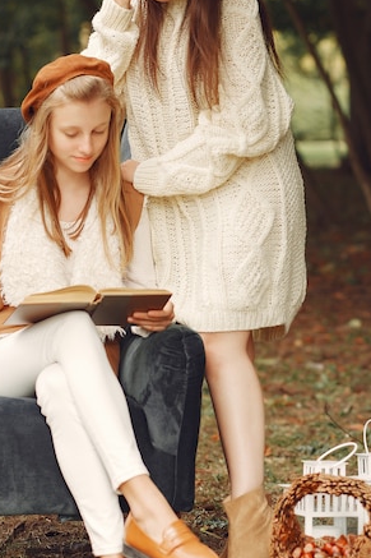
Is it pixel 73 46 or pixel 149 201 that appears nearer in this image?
pixel 149 201

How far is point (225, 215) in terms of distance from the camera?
3.73 m

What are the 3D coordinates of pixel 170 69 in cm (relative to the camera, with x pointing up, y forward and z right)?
(61, 379, -4)

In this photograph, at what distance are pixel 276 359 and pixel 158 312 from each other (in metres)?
4.18

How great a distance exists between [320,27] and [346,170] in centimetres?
277

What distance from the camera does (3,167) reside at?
391 centimetres

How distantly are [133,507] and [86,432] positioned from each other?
228mm

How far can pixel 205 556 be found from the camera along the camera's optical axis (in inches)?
129

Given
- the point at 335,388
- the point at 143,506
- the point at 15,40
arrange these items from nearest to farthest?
the point at 143,506, the point at 335,388, the point at 15,40

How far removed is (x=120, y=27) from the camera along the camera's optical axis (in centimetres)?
380

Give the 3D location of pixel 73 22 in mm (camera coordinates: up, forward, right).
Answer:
(2891, 14557, -1266)

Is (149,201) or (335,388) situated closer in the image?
(149,201)

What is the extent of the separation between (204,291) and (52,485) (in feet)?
2.31

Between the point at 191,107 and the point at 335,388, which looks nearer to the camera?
the point at 191,107

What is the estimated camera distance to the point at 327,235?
12020mm

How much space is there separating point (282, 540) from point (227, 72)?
1323 mm

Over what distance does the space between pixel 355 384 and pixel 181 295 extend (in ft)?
10.7

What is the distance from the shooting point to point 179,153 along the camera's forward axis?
3722 mm

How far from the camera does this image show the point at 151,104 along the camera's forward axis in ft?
12.6

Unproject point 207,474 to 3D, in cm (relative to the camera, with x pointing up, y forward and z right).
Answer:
(-77, 515, 9)

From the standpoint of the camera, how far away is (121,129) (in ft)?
13.2

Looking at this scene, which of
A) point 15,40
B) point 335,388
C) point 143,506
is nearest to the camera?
point 143,506

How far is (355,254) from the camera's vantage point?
10957 mm
